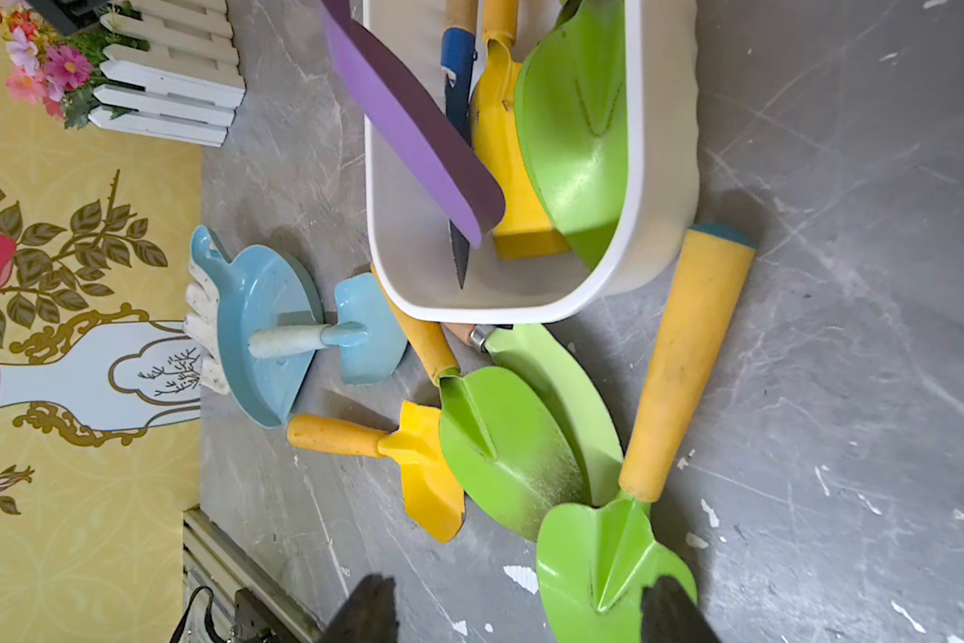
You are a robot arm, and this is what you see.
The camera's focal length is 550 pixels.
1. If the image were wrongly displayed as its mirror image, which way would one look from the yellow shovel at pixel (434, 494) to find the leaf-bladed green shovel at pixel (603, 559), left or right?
left
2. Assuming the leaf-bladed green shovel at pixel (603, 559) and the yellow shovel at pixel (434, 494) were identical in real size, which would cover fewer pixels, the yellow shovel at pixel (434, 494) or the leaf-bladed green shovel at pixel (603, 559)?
the yellow shovel
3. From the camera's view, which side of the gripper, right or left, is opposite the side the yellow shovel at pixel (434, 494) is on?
right
